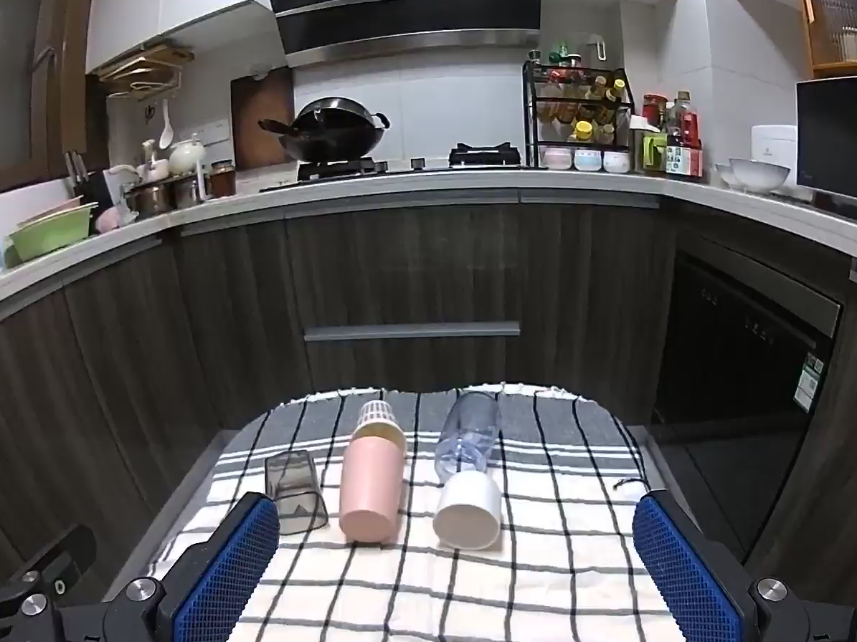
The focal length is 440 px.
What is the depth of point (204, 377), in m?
1.253
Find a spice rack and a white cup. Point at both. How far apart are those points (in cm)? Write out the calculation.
Spice rack: at (542, 132), depth ≈ 132.6 cm
White cup: at (467, 520), depth ≈ 42.0 cm
Offset in the image plane ≈ 100.3 cm
Depth offset = 132.6 - 42.0 = 90.6 cm
Distance = √(offset in the image plane² + depth offset²) = √(100.3² + 90.6²) = 135.2 cm
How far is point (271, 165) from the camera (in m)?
1.447
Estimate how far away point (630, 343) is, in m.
1.152
